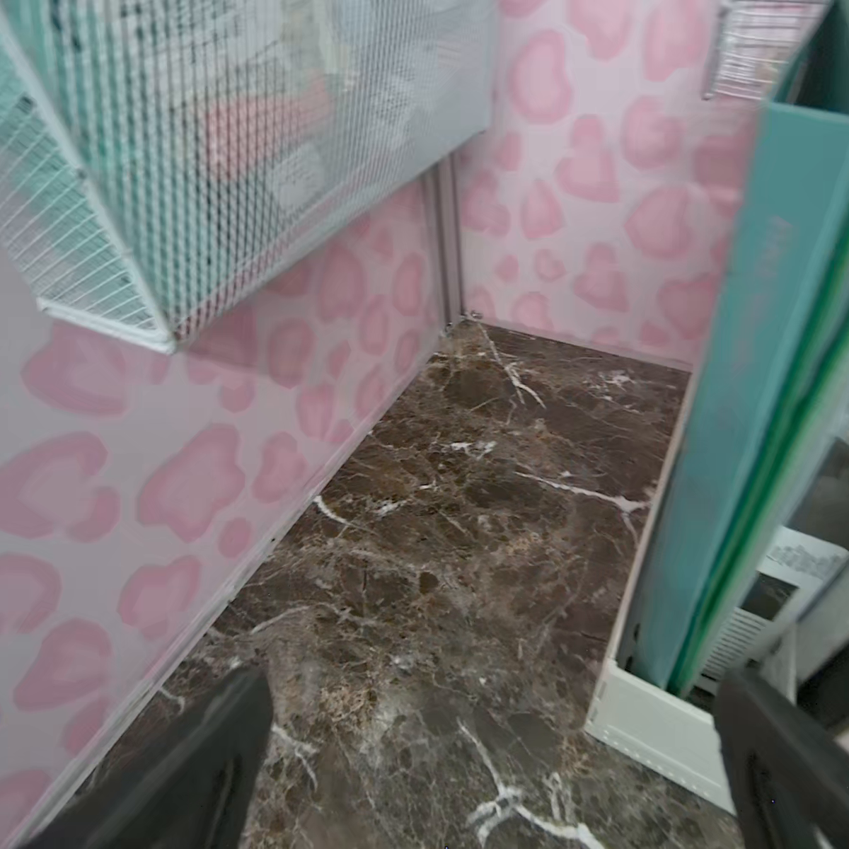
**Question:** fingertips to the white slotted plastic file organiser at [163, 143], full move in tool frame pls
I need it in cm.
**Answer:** 12.1 to the left, 9.5 up, 13.8 forward

